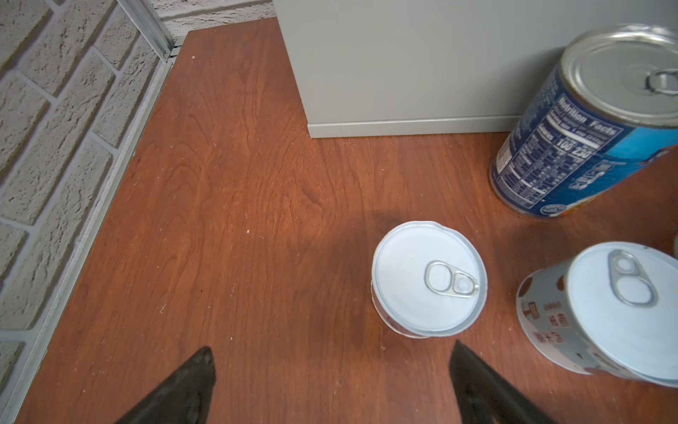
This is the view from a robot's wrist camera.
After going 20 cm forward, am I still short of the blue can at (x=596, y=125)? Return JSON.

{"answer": false}

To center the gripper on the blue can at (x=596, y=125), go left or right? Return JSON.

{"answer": "right"}

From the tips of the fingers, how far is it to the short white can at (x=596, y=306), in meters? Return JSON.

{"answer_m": 0.17}

